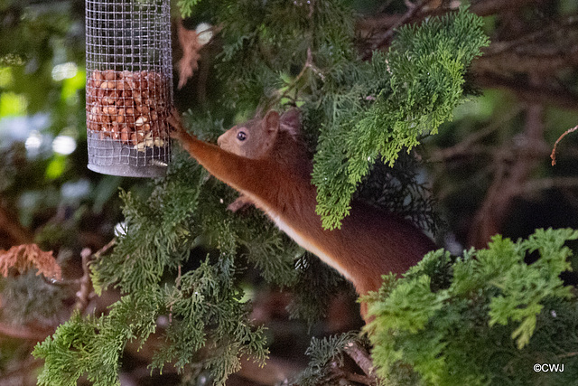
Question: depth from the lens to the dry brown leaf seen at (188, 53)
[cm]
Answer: Approximately 63.3cm.

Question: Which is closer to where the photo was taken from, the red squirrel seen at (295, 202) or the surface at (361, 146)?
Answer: The surface at (361, 146).

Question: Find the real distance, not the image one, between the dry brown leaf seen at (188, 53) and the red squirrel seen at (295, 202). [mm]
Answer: Approximately 146mm.

